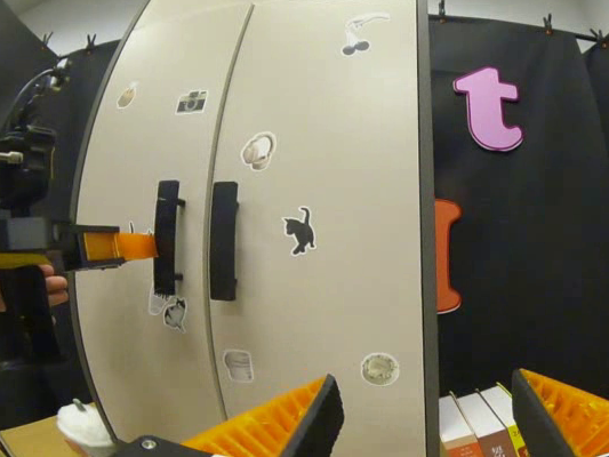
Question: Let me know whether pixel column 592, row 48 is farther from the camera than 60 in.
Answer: nope

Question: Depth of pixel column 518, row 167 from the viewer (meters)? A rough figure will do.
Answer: ~0.81 m

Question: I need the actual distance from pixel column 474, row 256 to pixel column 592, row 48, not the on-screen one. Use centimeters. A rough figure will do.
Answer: ~92 cm

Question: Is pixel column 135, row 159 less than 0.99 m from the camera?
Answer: yep

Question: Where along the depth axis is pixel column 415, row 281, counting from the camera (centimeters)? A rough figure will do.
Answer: ~39 cm

